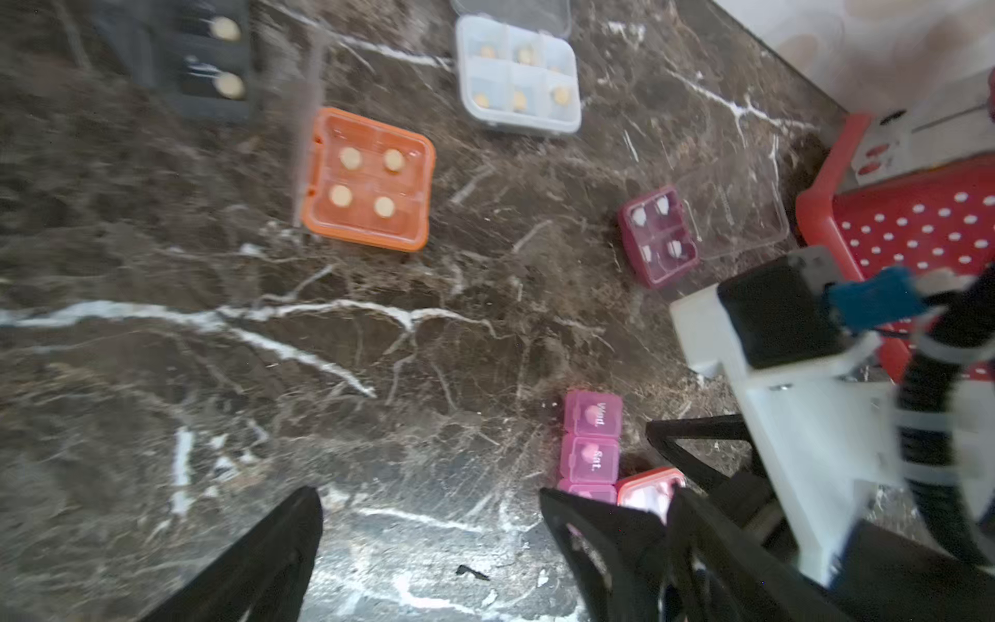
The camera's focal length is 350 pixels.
<question>For someone opposite the camera, to bring the maroon pillbox near (657, 236) closer to the orange pillbox near (372, 181), should I say move it to your right or left?
A. left B. right</question>
<answer>B.</answer>
<question>Moving straight from the camera at a steady speed, which of the maroon pillbox near (657, 236) or the blurred dark pillbox near (199, 59) would be reached sooner?
A. the blurred dark pillbox B. the maroon pillbox</question>
<answer>A.</answer>
<question>If the gripper pulled the maroon pillbox near (657, 236) sideways toward itself, which way would the maroon pillbox near (657, 236) slide, left or right, from the camera's view?
A. left B. right</question>
<answer>A.</answer>
<question>In a swap of the blurred dark pillbox near (199, 59) and the orange pillbox near (372, 181), is the orange pillbox near (372, 181)'s trip across the image toward the right or left?
A. right B. left</question>
<answer>B.</answer>
<question>Suppose a person claims the maroon pillbox near (657, 236) is closer to the lens than the blurred dark pillbox near (199, 59). Is that person wrong or right?
A. wrong B. right</question>
<answer>A.</answer>
